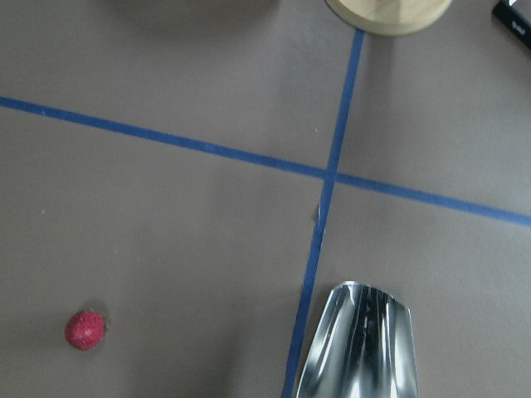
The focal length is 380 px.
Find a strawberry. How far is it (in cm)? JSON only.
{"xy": [85, 327], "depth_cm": 32.1}
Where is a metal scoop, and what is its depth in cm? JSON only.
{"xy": [362, 356], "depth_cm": 33.2}
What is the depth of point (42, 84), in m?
0.38
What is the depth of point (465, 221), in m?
0.37
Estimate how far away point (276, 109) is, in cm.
38.3
